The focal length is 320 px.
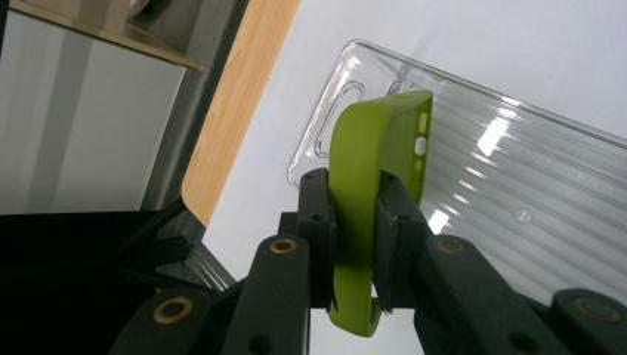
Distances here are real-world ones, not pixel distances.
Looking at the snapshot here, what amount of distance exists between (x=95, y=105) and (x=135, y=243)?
52.2 centimetres

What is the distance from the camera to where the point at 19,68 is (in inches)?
37.31

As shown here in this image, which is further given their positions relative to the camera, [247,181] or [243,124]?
[243,124]

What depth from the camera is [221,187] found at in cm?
39.1

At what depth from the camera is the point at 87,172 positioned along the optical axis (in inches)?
48.75

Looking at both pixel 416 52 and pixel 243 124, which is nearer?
pixel 416 52

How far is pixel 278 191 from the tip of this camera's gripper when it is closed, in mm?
205

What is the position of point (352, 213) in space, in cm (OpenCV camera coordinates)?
(1.1, 1.1, 9.2)

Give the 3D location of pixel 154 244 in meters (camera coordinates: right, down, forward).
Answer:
(-0.651, 0.277, 1.301)

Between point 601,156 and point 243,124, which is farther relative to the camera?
point 243,124

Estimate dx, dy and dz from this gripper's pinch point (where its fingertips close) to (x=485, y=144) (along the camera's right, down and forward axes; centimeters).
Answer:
(10.4, -2.9, 9.9)

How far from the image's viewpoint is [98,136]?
1203 mm

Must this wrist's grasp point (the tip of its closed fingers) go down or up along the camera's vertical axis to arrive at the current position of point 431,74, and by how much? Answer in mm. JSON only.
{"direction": "up", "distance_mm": 82}

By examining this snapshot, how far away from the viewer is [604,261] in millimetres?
178

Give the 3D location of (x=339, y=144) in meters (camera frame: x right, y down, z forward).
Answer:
(0.007, -0.009, 0.091)

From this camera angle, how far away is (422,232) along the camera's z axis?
0.249 feet

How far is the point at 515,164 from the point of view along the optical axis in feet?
0.665

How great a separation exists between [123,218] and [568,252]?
130.6cm

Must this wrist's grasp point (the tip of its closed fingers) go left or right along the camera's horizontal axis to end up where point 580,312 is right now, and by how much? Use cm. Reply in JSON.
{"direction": "right", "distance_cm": 3.6}

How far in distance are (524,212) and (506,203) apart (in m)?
0.011

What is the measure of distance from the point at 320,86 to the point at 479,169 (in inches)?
5.94

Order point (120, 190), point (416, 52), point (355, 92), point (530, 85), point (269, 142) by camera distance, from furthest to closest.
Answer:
point (120, 190), point (269, 142), point (355, 92), point (416, 52), point (530, 85)

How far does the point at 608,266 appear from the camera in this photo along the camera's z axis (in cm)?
17.7

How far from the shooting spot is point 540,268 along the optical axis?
0.194 meters

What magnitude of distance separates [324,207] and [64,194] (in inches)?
58.51

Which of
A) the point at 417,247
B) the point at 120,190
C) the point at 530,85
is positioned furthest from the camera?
the point at 120,190

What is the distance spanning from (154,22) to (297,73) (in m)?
1.638
